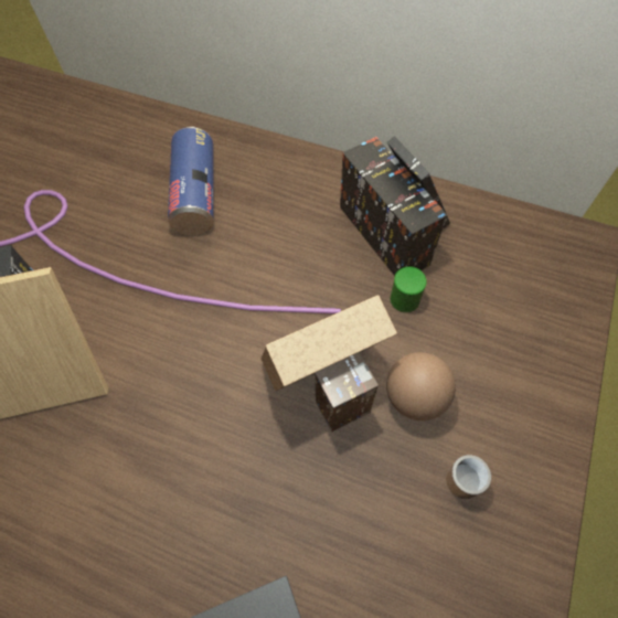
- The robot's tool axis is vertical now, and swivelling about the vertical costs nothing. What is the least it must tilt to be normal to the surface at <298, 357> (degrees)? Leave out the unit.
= 19
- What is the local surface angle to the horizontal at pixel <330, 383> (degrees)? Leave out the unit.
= 1
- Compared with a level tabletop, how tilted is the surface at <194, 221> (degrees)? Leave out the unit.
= 90
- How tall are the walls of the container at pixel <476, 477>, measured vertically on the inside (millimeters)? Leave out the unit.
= 27
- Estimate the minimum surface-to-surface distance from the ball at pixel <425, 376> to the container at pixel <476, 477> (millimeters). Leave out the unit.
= 42
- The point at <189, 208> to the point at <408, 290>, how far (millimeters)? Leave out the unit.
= 264
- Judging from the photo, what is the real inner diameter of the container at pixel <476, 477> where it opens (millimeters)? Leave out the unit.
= 29
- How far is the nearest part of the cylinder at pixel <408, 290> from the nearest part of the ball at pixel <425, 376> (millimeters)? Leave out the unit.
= 65
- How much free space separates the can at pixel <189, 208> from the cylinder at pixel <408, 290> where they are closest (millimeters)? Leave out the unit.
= 225
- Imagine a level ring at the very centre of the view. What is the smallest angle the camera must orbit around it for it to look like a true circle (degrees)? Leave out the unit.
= 28
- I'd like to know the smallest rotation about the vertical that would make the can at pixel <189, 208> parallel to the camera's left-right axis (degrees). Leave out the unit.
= 85
